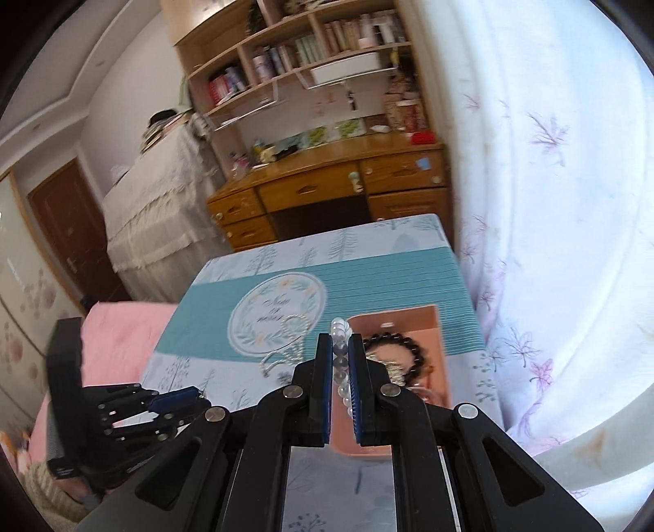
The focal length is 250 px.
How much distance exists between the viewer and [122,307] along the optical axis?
105.3 centimetres

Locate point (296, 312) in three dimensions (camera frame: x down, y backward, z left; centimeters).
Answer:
(5.6, -44.4, 7.2)

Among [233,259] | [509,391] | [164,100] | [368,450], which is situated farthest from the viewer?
[164,100]

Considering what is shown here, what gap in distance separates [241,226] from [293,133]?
70.0 centimetres

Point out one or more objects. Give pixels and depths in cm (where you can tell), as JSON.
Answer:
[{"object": "black bead bracelet", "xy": [403, 342]}, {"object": "white pearl bracelet", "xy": [342, 360]}, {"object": "pink box", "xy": [409, 317], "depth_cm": 32.2}]

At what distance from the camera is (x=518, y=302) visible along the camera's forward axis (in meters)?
0.346

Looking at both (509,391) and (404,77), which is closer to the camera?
(509,391)

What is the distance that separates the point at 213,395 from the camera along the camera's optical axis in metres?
0.347

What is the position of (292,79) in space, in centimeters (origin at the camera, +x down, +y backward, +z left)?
(-112.0, -104.4, 25.1)

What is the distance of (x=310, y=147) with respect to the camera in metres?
1.395

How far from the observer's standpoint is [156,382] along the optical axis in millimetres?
399

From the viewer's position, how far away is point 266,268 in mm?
589

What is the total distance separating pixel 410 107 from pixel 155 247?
5.684 feet

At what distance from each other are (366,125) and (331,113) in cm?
22.7

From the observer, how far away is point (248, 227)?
49.91 inches

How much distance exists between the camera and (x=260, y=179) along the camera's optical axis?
1085 millimetres

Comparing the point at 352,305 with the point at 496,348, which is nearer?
the point at 352,305

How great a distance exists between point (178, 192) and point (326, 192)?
0.913 m
